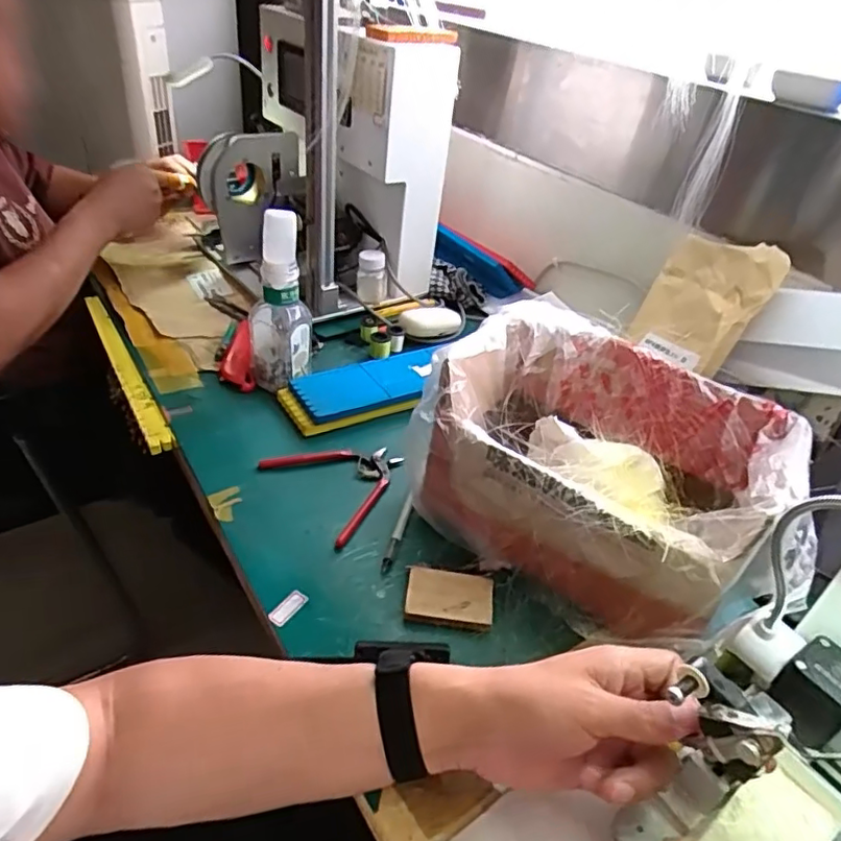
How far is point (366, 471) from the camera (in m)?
0.628
